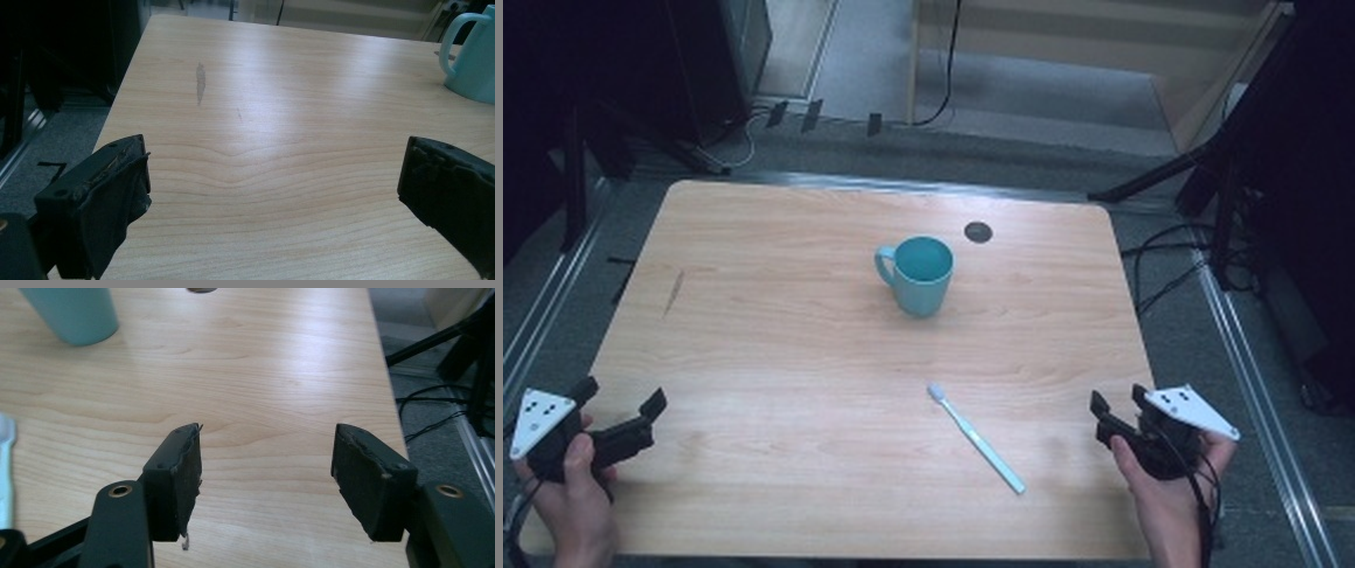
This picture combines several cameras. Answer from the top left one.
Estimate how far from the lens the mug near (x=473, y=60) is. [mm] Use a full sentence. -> The mug near (x=473, y=60) lies at roughly 314 millimetres from the camera.
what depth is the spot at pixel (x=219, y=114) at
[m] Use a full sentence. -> The z-distance from the camera to the spot at pixel (x=219, y=114) is 0.220 metres.
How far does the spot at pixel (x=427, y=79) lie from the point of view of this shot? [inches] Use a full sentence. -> Measured from the camera, the spot at pixel (x=427, y=79) is 14.5 inches away.
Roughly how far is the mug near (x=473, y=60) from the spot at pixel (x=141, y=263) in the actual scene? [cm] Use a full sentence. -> The actual distance between the mug near (x=473, y=60) and the spot at pixel (x=141, y=263) is close to 41.6 centimetres.
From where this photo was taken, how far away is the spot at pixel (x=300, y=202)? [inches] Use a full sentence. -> The estimated depth of the spot at pixel (x=300, y=202) from the camera is 6.3 inches.
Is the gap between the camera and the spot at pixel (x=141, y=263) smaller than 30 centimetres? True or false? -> True
